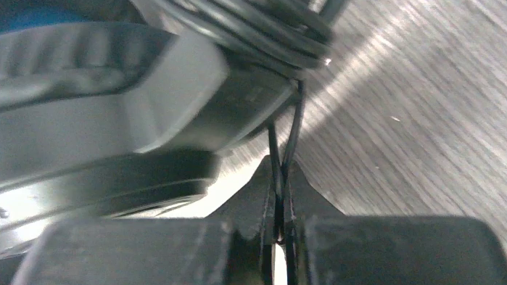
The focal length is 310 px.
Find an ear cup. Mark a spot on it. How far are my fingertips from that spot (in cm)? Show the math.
Where the fingertips would meet: at (280, 166), depth ≈ 14.9 cm
Ear cup: at (69, 59), depth ≈ 7.9 cm
Ahead = object depth − fingertip depth = 7.9 − 14.9 = -7.0 cm
Right of the fingertips ≈ -5.2 cm
Down from the fingertips ≈ -3.6 cm
Total distance = √(ahead² + right² + down²) = √((-7.0)² + (-5.2)² + (-3.6)²) = 9.4 cm
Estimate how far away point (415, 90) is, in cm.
11.9
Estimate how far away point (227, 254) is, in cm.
3.4
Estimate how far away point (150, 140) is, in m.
0.084
